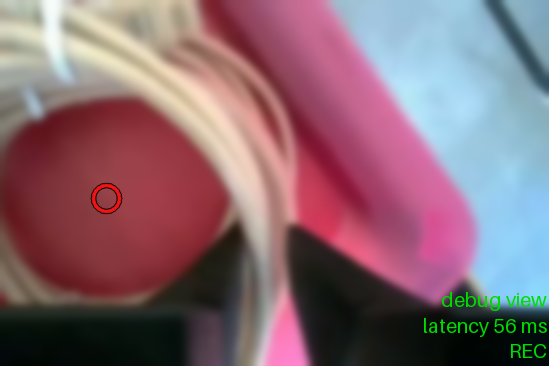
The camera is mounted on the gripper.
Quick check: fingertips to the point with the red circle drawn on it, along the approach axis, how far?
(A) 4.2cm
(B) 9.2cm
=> A
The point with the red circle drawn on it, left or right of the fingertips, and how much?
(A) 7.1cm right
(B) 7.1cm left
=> B
